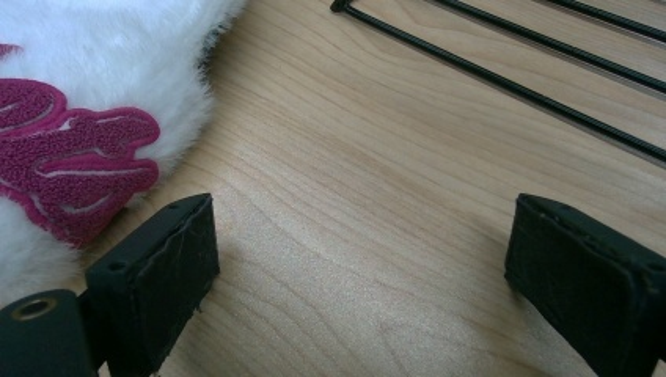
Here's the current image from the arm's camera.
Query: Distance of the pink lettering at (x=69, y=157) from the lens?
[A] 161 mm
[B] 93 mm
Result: [B] 93 mm
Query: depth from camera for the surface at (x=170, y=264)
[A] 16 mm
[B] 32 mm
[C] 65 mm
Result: [C] 65 mm
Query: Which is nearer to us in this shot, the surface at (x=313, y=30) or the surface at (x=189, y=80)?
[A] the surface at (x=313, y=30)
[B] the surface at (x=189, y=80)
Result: [B] the surface at (x=189, y=80)
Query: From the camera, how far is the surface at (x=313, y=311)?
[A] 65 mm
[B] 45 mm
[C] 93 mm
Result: [C] 93 mm
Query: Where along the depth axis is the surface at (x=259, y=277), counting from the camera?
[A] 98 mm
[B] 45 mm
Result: [A] 98 mm
